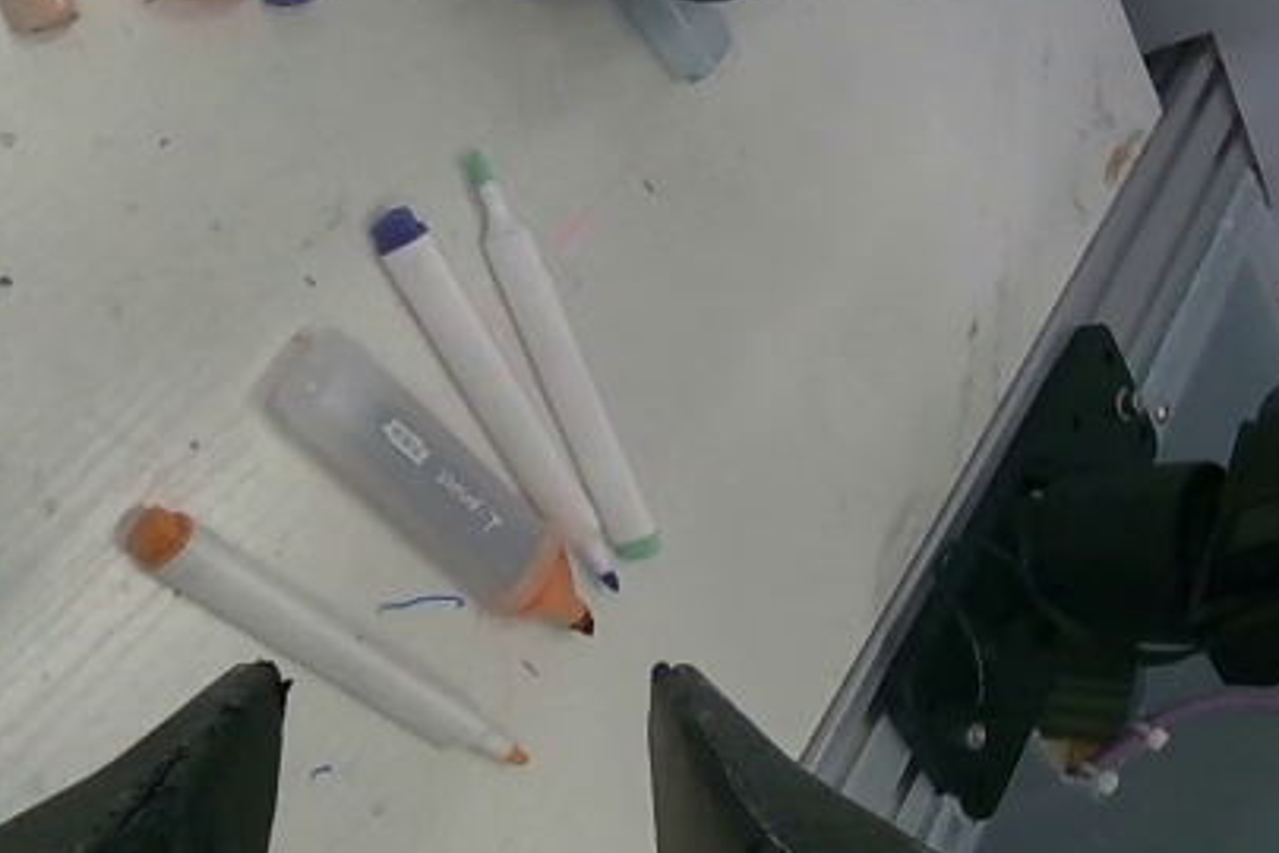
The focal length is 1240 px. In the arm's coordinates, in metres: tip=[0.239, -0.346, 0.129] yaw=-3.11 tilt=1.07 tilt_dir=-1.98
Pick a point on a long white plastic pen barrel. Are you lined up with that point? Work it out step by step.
Long white plastic pen barrel: pixel (172, 544)
Going straight down, the gripper lands at: (112, 625)
Offset right in the picture ~ 0.009 m
Offset up in the picture ~ 0.016 m
Picture right, in the arm's axes = (cos(yaw), sin(yaw)) = (cos(-3.11), sin(-3.11)) = (-1.000, -0.032)
Picture up, in the arm's axes = (-sin(yaw), cos(yaw)) = (0.032, -1.000)
Move = offset right * picture right + offset up * picture up = 0.009 * (-1.000, -0.032) + 0.016 * (0.032, -1.000) = (-0.008, -0.016) m
Target = tip + move = (0.239, -0.346) + (-0.008, -0.016) = (0.231, -0.362) m
Length of the move = sqrt((-0.008)**2 + (-0.016)**2) = 0.018 m
Lined up (within 0.02 m)? 0.018 < 0.02, so yes
